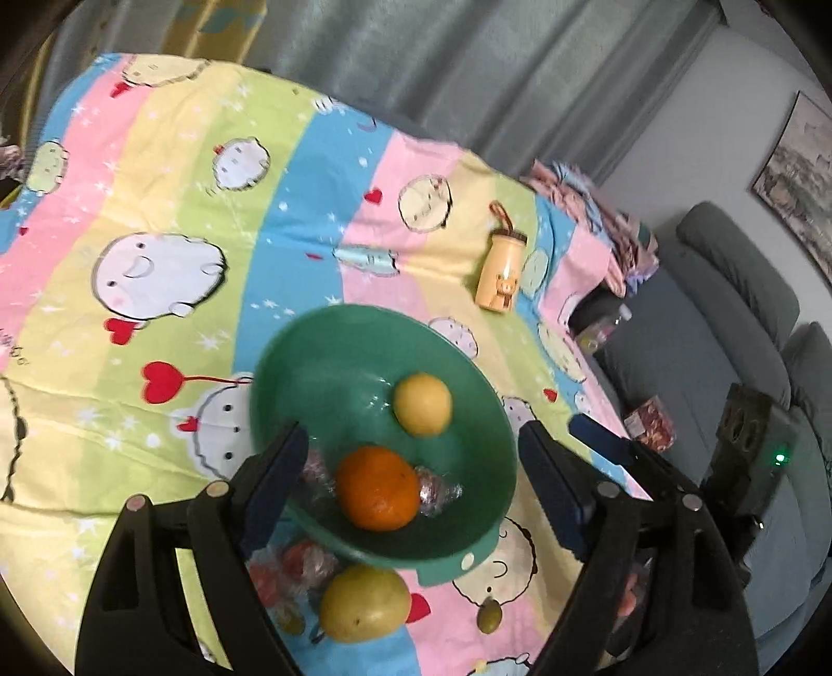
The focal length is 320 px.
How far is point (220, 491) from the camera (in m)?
0.066
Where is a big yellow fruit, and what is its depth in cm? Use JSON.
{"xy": [423, 404], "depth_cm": 27.3}
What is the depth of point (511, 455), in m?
0.238
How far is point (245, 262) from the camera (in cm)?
33.6
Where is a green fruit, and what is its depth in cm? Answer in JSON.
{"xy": [365, 604], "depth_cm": 13.6}
